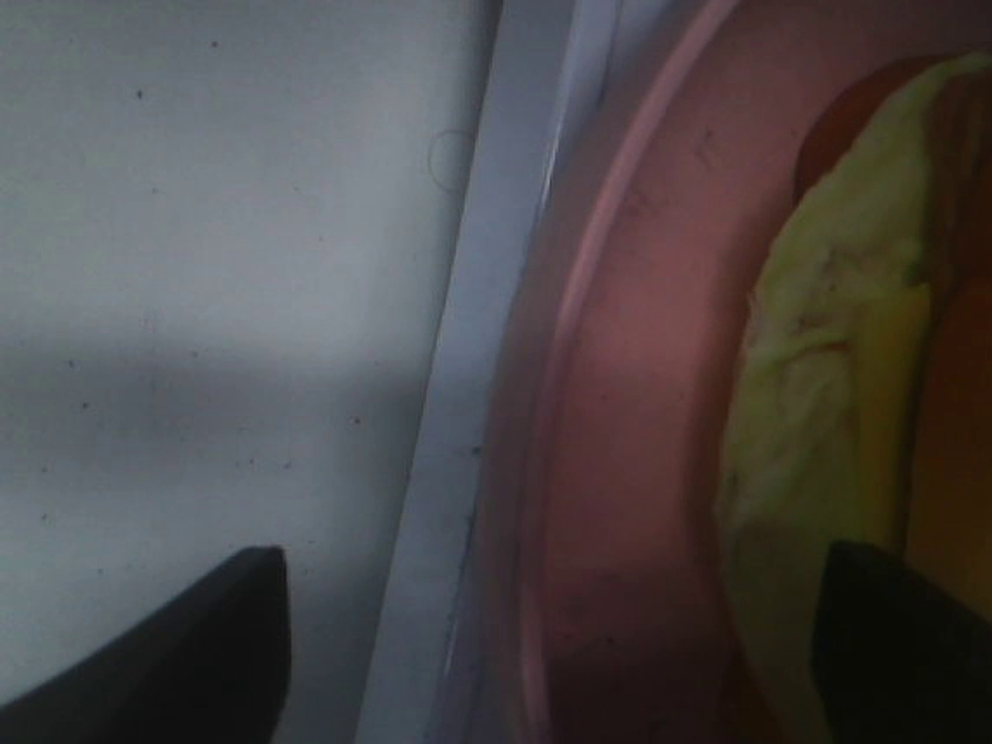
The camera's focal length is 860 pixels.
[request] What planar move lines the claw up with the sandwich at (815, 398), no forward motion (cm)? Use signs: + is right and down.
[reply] 4.6, -1.6
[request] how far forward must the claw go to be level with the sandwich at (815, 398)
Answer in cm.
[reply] 3.8
